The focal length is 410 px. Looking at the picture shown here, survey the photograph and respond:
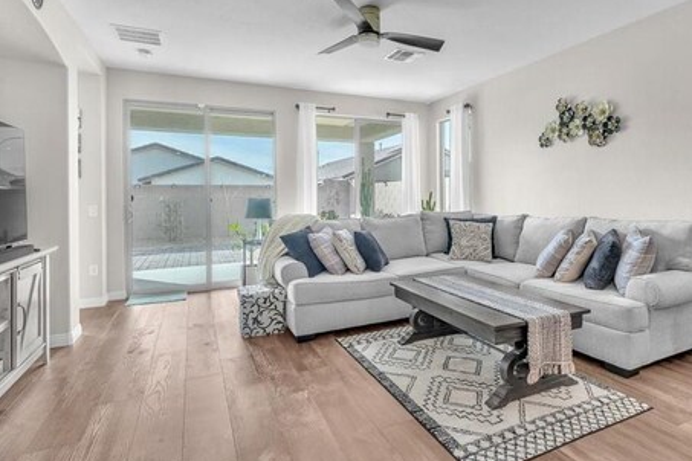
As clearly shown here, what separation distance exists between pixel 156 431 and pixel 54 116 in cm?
261

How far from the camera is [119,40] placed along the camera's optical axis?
4047 mm

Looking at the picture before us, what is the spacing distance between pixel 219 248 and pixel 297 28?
3.10m

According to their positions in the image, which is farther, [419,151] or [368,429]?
[419,151]

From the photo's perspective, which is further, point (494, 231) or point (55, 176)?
point (494, 231)

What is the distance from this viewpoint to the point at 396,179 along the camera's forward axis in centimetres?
650

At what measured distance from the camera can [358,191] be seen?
628cm

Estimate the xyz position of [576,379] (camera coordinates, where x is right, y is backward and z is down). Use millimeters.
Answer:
(1509, -2601, 959)

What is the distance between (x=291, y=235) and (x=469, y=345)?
6.04 ft

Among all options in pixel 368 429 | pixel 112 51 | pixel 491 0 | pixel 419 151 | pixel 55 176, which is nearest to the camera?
pixel 368 429

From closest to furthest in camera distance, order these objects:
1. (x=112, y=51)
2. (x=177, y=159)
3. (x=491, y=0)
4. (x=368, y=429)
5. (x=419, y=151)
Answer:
(x=368, y=429)
(x=491, y=0)
(x=112, y=51)
(x=177, y=159)
(x=419, y=151)

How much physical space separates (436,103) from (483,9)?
10.7 feet

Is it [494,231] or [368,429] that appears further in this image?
[494,231]

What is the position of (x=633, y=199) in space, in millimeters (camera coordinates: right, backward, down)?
(2606, -3430, -285)

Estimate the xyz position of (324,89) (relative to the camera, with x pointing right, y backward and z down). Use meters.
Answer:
(-0.27, -5.74, -2.02)

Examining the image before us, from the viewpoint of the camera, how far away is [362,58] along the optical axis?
4.39 meters

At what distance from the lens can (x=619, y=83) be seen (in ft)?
11.3

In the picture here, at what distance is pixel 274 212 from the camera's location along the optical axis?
574cm

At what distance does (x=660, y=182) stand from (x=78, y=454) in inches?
169

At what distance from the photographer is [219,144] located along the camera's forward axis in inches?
219

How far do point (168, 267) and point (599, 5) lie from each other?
5.47 meters

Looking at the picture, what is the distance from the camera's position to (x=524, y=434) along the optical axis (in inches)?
81.7

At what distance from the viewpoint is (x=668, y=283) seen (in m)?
2.59
